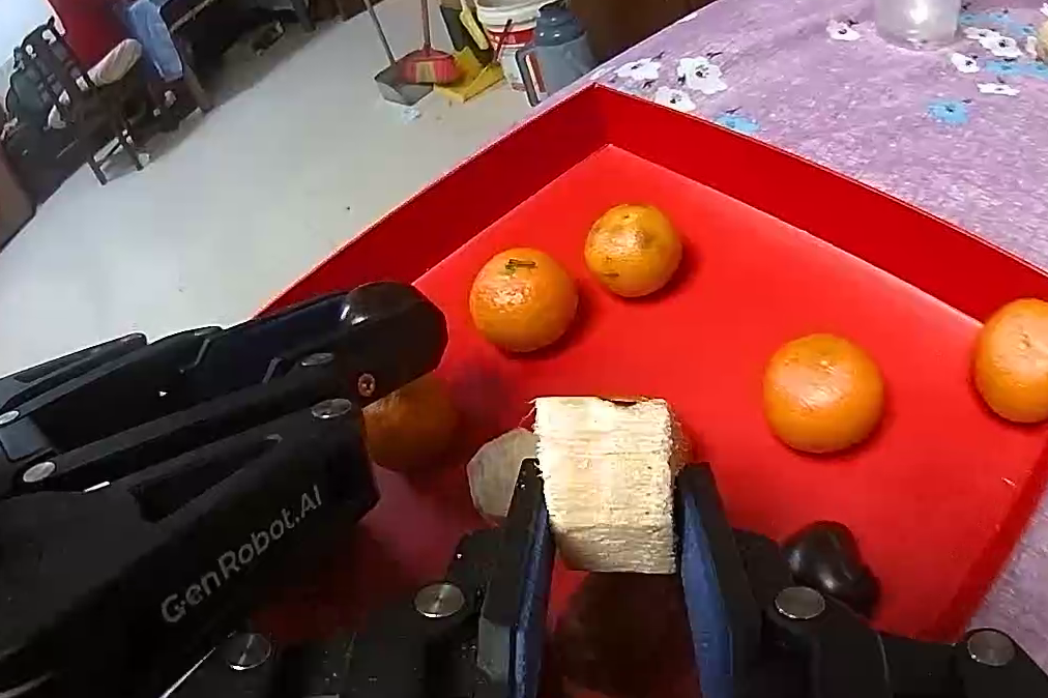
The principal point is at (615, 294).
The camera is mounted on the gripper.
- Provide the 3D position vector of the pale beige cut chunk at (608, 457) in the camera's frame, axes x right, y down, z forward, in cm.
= [0.0, 2.5, 10.7]
